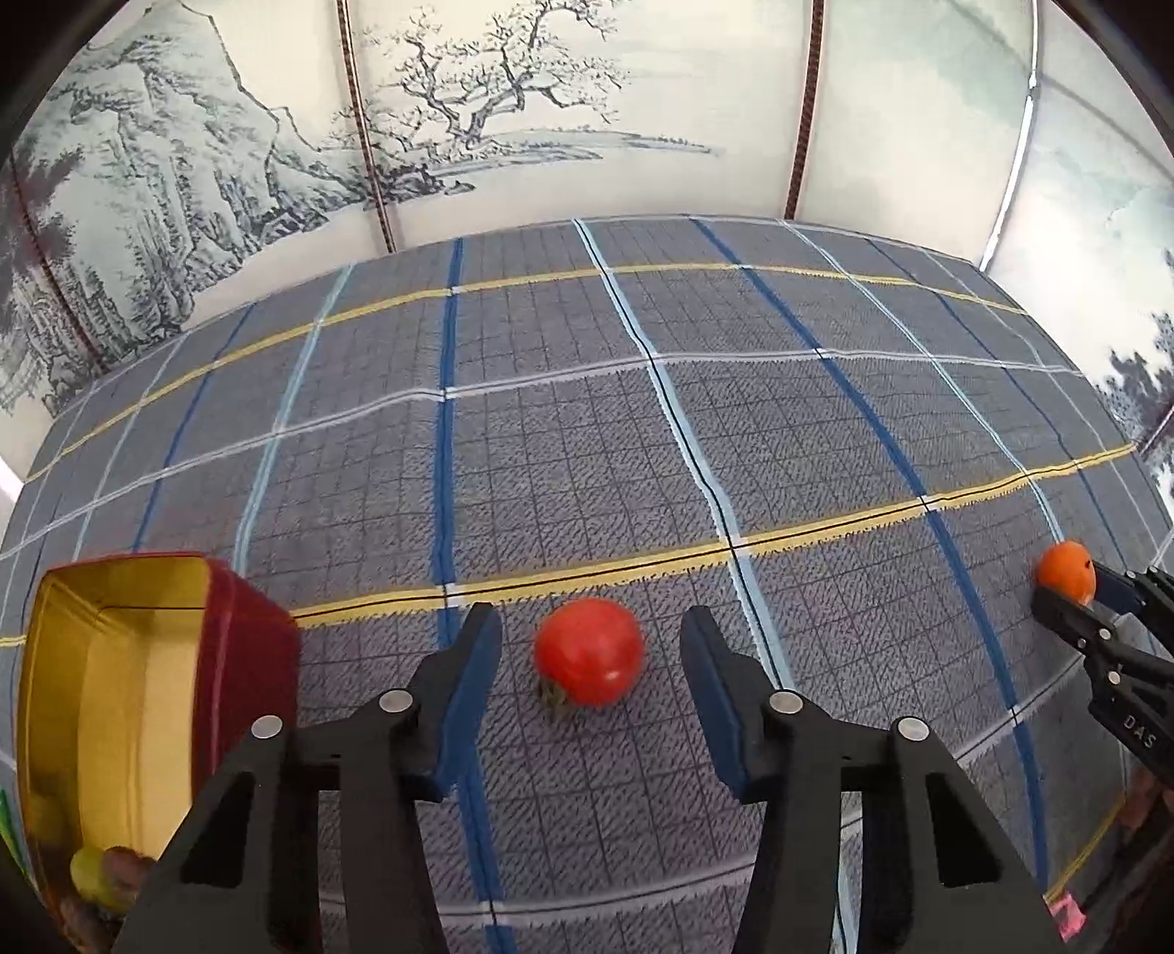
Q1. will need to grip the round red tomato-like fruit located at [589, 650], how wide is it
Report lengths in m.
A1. 0.03 metres

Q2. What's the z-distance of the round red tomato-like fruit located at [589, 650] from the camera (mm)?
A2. 114 millimetres

